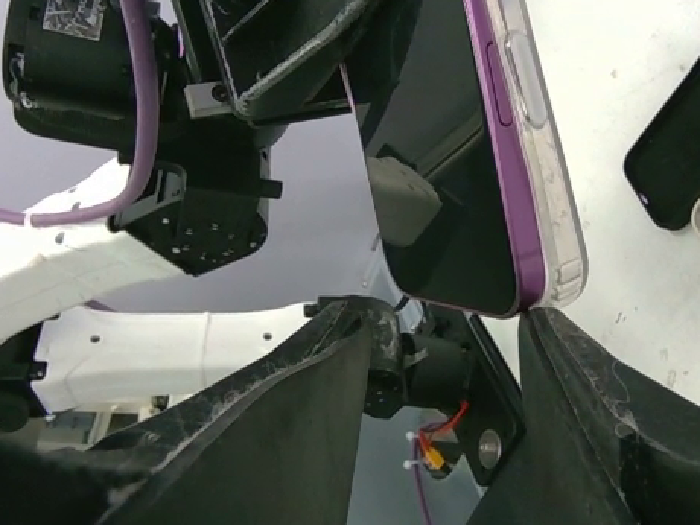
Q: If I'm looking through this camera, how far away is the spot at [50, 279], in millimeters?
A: ~413 mm
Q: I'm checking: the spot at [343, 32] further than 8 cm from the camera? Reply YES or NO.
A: YES
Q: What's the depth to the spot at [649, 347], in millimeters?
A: ~403 mm
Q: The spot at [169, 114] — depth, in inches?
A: ~12.5 in
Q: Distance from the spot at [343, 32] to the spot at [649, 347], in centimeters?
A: ~32.2 cm
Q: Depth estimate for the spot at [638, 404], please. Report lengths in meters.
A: ~0.082 m
